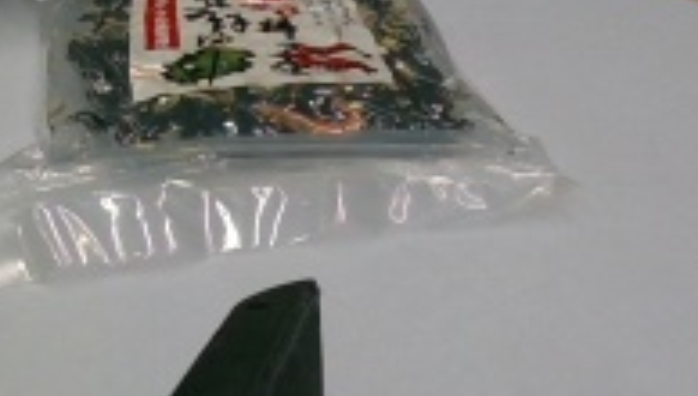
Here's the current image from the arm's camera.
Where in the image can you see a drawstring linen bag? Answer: No drawstring linen bag in view
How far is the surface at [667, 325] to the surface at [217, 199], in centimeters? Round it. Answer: About 15 centimetres
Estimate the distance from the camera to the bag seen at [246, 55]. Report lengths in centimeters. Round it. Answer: About 33 centimetres
